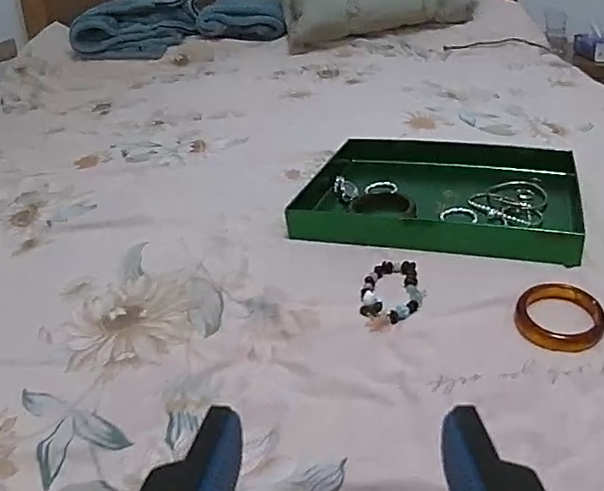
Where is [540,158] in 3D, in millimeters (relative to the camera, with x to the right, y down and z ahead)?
(299, -113, 621)

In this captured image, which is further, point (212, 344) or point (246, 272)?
point (246, 272)

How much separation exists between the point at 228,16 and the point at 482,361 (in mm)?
1413

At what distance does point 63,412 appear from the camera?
1.218ft

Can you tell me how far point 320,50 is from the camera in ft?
4.54

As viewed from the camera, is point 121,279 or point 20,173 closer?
point 121,279

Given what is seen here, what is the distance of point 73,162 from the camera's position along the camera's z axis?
88.5 centimetres

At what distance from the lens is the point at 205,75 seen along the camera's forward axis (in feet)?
4.41

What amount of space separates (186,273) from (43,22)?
1825mm

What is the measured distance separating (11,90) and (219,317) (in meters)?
1.45

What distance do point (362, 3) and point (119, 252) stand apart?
1.05 metres

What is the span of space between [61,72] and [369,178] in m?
1.27

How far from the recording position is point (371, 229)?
0.52m

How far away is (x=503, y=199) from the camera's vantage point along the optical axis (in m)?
0.56

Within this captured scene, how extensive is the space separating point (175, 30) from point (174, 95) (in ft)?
1.48

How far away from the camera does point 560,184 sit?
59.5cm

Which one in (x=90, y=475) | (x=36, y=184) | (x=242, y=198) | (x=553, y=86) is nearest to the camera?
(x=90, y=475)

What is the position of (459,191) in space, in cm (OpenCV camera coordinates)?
(18.2, -6.4, 60.4)

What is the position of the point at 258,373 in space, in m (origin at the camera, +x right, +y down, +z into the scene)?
(-0.033, 0.095, 0.391)

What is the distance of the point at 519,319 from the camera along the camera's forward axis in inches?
15.55

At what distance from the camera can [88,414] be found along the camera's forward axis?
36.7cm

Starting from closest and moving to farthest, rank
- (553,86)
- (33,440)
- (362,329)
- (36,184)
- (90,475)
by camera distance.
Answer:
1. (90,475)
2. (33,440)
3. (362,329)
4. (36,184)
5. (553,86)

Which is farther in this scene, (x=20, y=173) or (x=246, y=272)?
(x=20, y=173)
